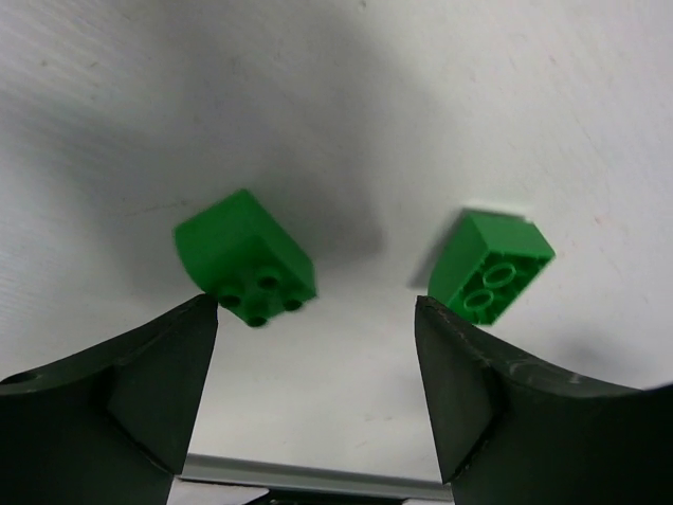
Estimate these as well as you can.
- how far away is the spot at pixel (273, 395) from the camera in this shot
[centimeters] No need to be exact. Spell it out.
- Twenty-six centimetres.
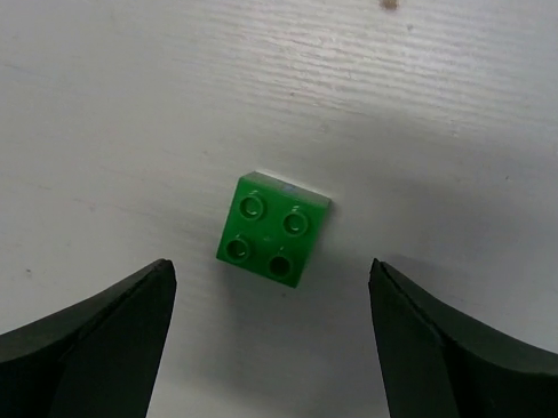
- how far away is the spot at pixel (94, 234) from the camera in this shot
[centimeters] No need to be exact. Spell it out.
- Nineteen centimetres.
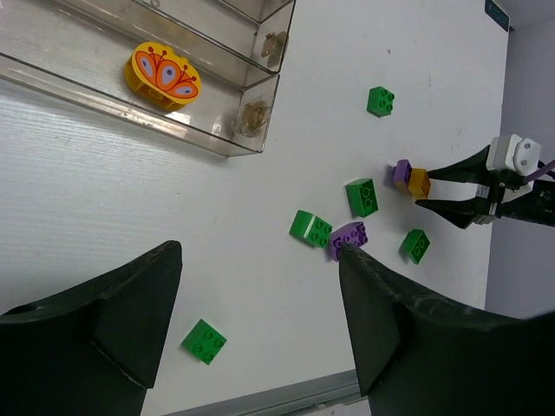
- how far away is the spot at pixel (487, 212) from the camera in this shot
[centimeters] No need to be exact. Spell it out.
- Forty-two centimetres.
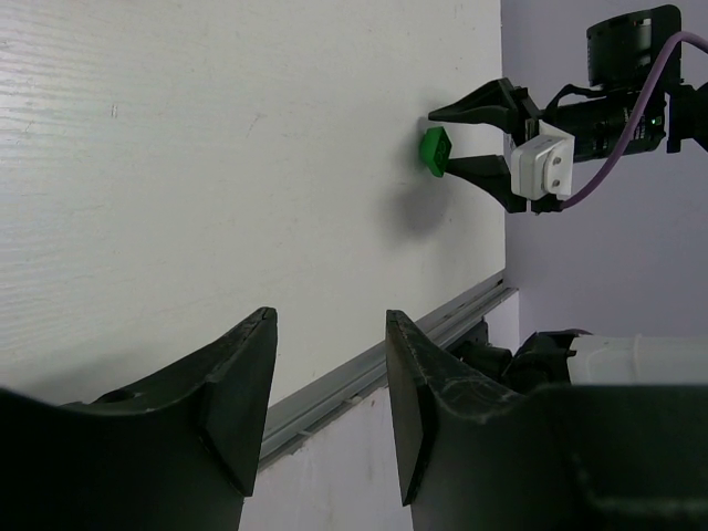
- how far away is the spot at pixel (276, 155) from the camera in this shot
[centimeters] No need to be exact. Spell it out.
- Thirty-one centimetres.
